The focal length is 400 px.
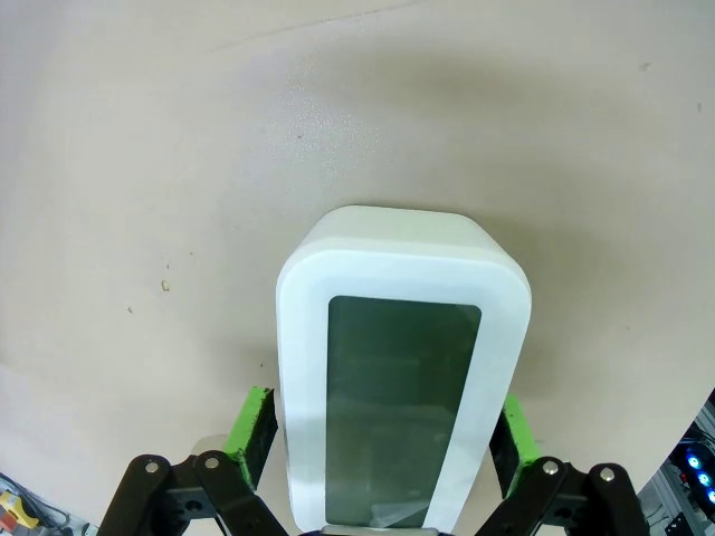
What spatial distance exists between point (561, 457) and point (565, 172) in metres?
0.154

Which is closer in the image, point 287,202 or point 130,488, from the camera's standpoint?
point 130,488

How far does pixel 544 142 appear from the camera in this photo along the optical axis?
12.8 cm

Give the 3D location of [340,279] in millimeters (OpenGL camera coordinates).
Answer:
(-5, -1, -105)

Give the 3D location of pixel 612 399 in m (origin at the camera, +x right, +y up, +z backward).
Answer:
(0.129, -0.063, -0.171)

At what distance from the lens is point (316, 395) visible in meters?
0.121

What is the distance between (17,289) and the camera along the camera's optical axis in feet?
0.566

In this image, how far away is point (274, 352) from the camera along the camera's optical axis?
0.170 m

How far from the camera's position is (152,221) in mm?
151

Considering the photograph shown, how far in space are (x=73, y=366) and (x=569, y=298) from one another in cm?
25.9

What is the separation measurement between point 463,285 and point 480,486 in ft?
0.515

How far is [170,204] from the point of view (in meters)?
0.147

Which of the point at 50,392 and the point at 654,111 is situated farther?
the point at 50,392

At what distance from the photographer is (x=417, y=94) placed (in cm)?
12.6

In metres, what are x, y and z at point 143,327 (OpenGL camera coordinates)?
(-0.102, -0.025, -0.172)

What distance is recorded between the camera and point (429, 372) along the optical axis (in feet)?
0.378

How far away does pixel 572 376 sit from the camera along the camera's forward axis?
0.166 meters

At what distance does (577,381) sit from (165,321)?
0.634ft

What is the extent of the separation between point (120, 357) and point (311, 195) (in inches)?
5.29

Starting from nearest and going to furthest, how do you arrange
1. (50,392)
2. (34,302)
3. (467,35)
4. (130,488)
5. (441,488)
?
1. (130,488)
2. (467,35)
3. (441,488)
4. (34,302)
5. (50,392)

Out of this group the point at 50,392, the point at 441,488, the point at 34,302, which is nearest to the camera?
the point at 441,488

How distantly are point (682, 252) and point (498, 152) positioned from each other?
0.328 feet

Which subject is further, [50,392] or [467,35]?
[50,392]
